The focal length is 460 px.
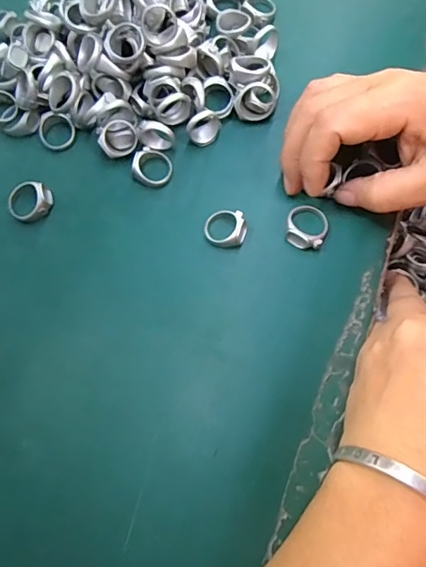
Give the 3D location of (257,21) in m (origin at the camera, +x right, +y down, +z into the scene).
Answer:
(0.031, -0.179, 0.317)

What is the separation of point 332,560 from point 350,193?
182mm

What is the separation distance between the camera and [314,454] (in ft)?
0.791

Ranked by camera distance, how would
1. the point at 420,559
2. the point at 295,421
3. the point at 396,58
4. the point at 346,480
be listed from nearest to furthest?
the point at 420,559 → the point at 346,480 → the point at 295,421 → the point at 396,58

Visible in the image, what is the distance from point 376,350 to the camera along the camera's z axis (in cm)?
23.2

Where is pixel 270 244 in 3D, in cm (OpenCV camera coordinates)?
(3.4, -2.3, 27.4)

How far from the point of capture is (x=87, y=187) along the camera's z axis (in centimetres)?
29.0

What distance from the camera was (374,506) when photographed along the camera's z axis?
18.5cm

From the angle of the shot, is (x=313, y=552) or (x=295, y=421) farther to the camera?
(x=295, y=421)

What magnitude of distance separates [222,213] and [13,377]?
15.2 cm

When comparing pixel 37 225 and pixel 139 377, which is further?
pixel 37 225

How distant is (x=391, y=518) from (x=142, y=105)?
264mm

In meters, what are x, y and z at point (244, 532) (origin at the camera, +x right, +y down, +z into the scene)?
(0.016, 0.125, 0.234)

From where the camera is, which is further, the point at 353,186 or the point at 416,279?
the point at 416,279

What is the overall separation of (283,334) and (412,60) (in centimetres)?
20.9

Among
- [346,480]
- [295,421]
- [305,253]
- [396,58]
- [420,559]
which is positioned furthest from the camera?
[396,58]

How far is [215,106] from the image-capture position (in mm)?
308

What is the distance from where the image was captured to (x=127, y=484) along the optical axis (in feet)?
0.791

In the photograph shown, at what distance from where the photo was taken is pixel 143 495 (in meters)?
0.240

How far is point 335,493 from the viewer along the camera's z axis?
198mm

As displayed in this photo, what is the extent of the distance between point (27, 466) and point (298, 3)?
13.64 inches

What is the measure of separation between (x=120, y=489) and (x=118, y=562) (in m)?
0.033

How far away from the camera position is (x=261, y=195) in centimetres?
28.5
